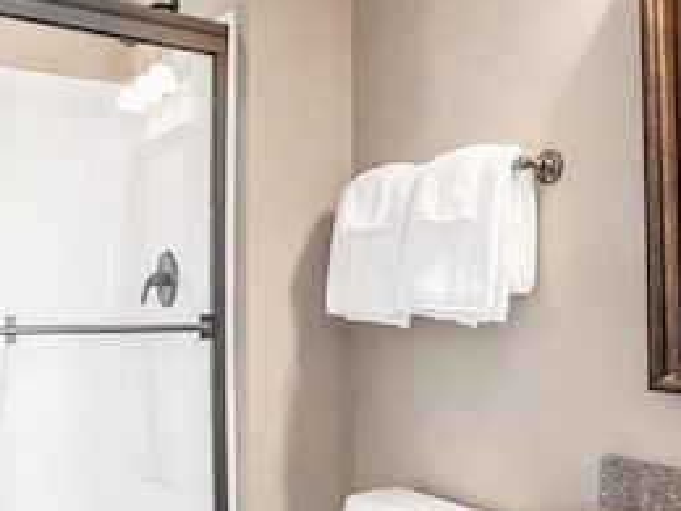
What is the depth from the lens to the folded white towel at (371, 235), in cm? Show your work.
Edge pixels: (375, 167), (367, 323)
Actual size across the line of sight ≈ 37.5 cm
Apparent size = √((375 - 367)² + (323 - 167)²) = 156 px
Focal length ≈ 780 px
Distance = focal length · actual size / apparent size = 780 · 37.5 / 156 = 187.5 cm
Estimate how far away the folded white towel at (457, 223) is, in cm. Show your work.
Edge pixels: (467, 146), (467, 325)
Actual size across the line of sight ≈ 36.9 cm
Apparent size = 325 - 146 = 179 px
Distance = focal length · actual size / apparent size = 780 · 36.9 / 179 = 160.8 cm
